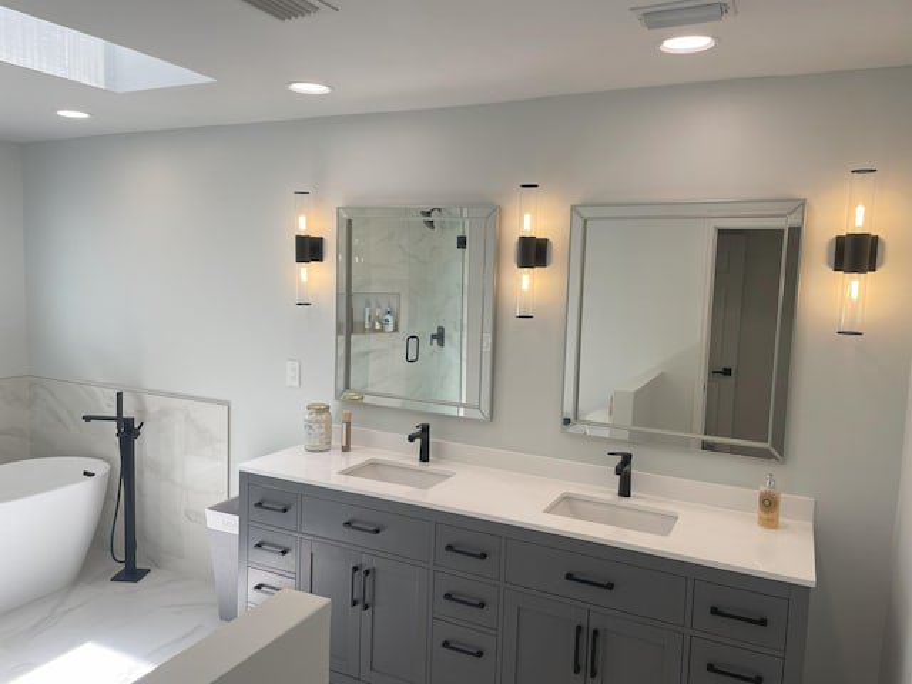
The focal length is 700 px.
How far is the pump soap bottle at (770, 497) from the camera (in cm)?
246.5
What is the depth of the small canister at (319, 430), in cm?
333.6
